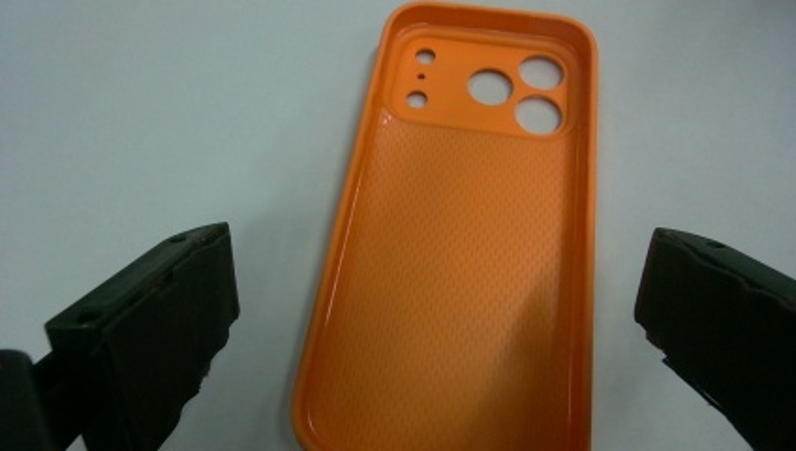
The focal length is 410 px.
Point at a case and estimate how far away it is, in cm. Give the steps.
Pixel: (460, 273)
Edges: (334, 224), (591, 229)
Size in pixels = sqrt((591 - 334)^2 + (229 - 224)^2) = 257 px
Actual size: about 7.7 cm
Depth = focal length * actual size / size in pixels = 410 * 7.7 / 257 = 12.3 cm
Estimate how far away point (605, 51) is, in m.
0.16
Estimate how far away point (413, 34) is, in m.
0.16
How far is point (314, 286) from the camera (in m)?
0.12
